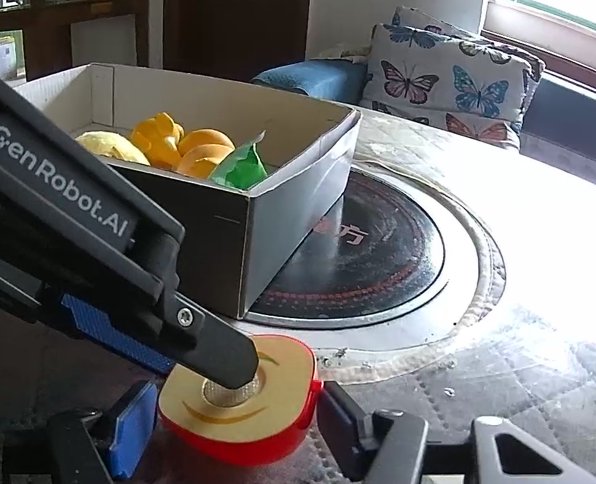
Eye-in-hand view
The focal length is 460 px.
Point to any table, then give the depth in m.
<544, 409>, 0.192 meters
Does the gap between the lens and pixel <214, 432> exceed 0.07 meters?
yep
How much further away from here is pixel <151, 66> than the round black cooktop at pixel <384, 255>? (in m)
By about 2.136 meters.
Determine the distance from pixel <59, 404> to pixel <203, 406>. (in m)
About 0.072 meters apart.
